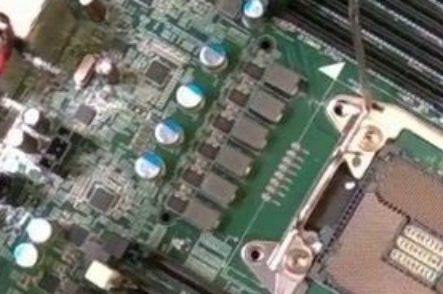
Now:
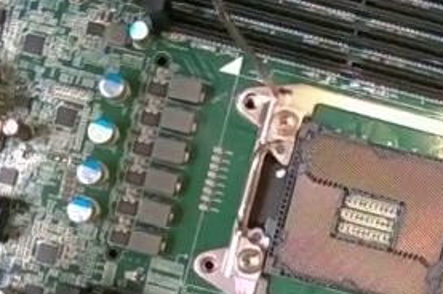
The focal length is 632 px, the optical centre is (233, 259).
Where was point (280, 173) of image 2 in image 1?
[350, 185]
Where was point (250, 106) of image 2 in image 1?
[338, 112]
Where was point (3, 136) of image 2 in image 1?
[93, 74]
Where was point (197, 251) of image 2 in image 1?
[248, 238]
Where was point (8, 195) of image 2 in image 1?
[80, 132]
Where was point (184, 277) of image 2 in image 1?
[228, 259]
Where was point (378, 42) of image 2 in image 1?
out of view
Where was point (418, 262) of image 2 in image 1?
out of view
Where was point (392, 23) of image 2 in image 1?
out of view
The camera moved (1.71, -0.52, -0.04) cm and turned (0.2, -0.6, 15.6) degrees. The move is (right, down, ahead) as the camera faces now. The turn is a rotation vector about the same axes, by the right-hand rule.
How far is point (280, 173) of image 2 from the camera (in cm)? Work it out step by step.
Match in image 1: (350, 185)
Lens distortion: small
Corrected for the turn = (350, 185) rotated by (-0.2, 0.6, -15.6) degrees = (333, 157)
Parallax in x = 333 − 280 = 53 px
Pixels from centre = 333 − 233 = 100 px
Depth = (focal length × move right − pixels from centre × move ahead) / parallax = (632 × 1.71 − 100 × (-0.04)) / 53 = (1080.72 − (-4)) / 53 = 1084.72 / 53 = 20.5 cm
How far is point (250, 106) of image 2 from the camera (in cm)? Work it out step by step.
Match in image 1: (338, 112)
Lens distortion: small
Corrected for the turn = (338, 112) rotated by (-0.2, 0.6, -15.6) degrees = (301, 90)
Parallax in x = 301 − 250 = 51 px
Pixels from centre = 301 − 233 = 68 px
Depth = (focal length × move right − pixels from centre × move ahead) / parallax = (632 × 1.71 − 68 × (-0.04)) / 51 = (1080.72 − (-2.72)) / 51 = 1083.44 / 51 = 21.2 cm
